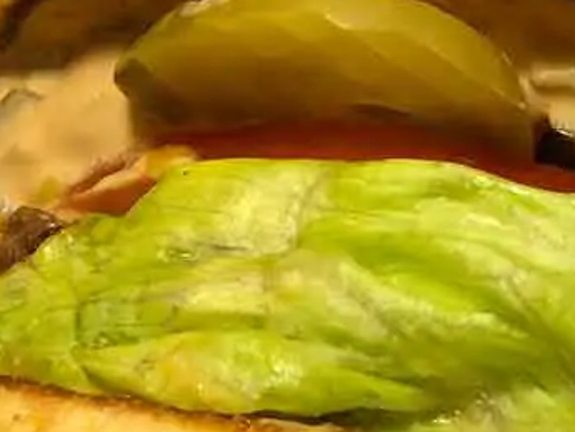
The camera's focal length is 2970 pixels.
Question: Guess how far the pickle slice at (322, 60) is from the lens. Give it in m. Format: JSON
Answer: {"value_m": 0.316}

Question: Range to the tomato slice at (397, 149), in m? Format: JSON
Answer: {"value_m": 0.323}

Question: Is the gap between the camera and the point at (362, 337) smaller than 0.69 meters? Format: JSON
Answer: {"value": true}

